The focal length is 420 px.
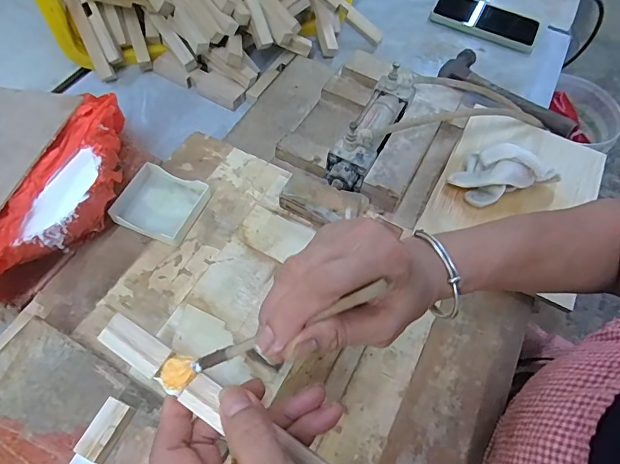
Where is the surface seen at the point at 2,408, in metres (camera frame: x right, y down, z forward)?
(-0.231, 0.133, 0.314)

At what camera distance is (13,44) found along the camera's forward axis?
23.91 inches

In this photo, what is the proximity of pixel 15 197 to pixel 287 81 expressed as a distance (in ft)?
1.181

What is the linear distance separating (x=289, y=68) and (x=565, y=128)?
14.90 inches

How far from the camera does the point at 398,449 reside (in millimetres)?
353

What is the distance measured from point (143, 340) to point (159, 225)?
0.705ft

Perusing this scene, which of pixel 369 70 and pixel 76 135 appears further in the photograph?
pixel 369 70

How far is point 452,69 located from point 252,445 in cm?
57.2

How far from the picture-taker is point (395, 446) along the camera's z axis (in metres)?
0.354

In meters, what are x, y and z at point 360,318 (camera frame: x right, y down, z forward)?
(0.026, 0.045, 0.218)

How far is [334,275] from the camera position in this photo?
0.195m

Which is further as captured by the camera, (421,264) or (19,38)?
(19,38)

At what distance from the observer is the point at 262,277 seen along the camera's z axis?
394mm

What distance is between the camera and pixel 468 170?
485 millimetres

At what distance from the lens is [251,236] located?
0.417 m

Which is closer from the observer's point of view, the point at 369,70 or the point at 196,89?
the point at 369,70

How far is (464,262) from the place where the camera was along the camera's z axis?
0.275 metres

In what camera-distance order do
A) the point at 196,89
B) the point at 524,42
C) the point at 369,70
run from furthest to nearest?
the point at 524,42, the point at 196,89, the point at 369,70

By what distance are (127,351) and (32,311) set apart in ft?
0.676

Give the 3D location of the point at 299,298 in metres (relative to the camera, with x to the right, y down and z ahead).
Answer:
(-0.005, 0.031, 0.195)

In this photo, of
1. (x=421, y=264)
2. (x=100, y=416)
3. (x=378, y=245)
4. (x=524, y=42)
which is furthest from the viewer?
(x=524, y=42)

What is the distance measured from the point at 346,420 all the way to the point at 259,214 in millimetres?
211

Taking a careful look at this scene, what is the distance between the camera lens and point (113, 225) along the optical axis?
417mm
